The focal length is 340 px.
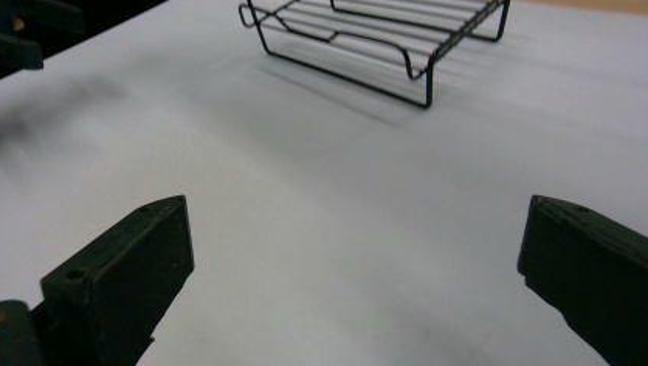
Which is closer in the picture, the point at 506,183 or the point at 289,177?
the point at 506,183

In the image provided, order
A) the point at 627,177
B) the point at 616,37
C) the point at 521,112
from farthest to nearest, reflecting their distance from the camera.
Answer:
the point at 616,37, the point at 521,112, the point at 627,177

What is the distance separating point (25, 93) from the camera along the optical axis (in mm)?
420

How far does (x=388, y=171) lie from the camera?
217mm

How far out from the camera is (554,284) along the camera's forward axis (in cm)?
8.0

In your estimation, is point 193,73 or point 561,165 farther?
point 193,73

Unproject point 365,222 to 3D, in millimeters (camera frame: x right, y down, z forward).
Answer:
(24, 23, 195)

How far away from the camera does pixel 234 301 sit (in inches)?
6.98

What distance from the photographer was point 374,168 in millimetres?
221

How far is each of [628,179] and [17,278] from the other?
372 millimetres

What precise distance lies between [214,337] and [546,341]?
149 mm

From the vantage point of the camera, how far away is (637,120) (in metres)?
0.205

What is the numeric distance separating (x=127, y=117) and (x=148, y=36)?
0.205 meters

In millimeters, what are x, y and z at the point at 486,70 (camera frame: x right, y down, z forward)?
(129, -89, 266)

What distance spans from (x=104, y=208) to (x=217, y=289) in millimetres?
128

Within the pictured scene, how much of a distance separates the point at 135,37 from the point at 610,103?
21.51 inches

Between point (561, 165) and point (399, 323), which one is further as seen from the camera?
point (561, 165)

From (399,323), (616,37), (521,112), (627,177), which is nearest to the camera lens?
(399,323)

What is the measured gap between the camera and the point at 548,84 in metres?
0.241

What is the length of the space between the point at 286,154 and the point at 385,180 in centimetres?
7.7

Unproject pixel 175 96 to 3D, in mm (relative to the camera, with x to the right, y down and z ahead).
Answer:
(-149, -87, 338)

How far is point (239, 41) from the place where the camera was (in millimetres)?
398

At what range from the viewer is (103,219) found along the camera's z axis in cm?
24.1
